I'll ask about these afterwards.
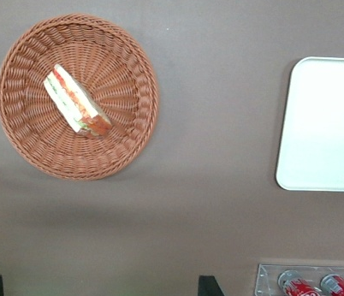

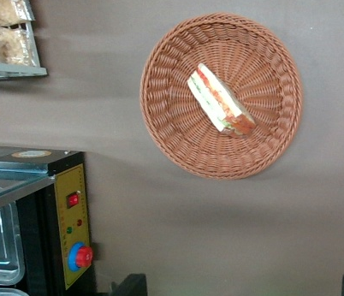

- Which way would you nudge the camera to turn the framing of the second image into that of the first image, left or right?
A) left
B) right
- B)
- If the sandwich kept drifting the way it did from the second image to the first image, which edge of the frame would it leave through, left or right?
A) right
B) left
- B)
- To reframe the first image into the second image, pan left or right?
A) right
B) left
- B)
